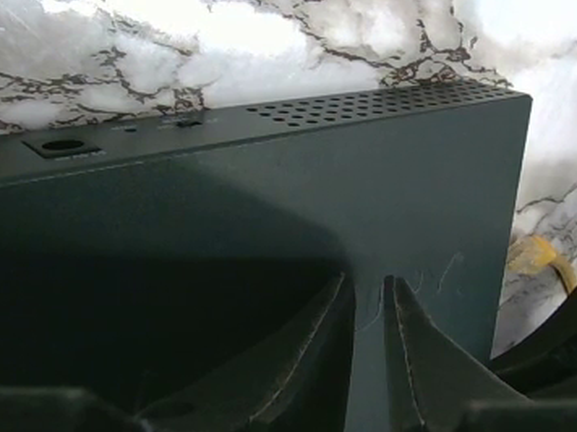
- Which sits in front relative to the camera, pixel column 495, row 94 or the thin box @ column 185, row 219?
- The thin box @ column 185, row 219.
- How far is pixel column 496, row 117 to pixel column 183, row 230?
- 3.7 inches.
- dist the thin box @ column 185, row 219 to pixel column 495, row 94?
- 3.9 inches.
